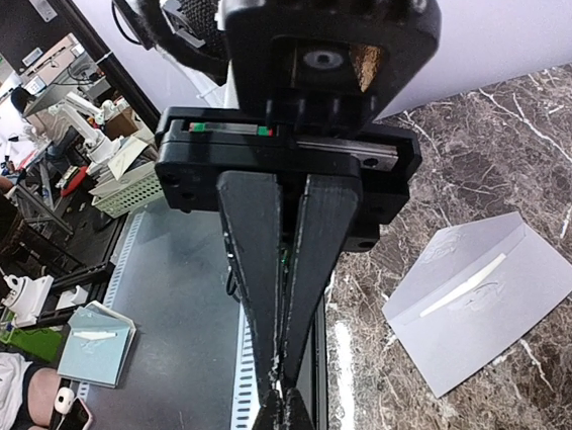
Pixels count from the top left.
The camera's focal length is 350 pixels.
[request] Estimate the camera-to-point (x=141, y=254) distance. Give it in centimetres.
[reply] From the viewpoint of this photo, point (x=141, y=254) is 71.1 centimeters away.
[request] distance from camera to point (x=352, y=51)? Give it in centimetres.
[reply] Point (x=352, y=51) has a depth from the camera of 5.5 centimeters.
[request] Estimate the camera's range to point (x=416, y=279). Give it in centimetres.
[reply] Point (x=416, y=279) is at a depth of 38.2 centimeters.
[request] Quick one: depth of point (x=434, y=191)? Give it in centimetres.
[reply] The distance from the camera to point (x=434, y=191) is 47.5 centimeters.
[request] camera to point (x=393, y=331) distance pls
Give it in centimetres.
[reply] Measured from the camera, point (x=393, y=331) is 36.9 centimeters away.
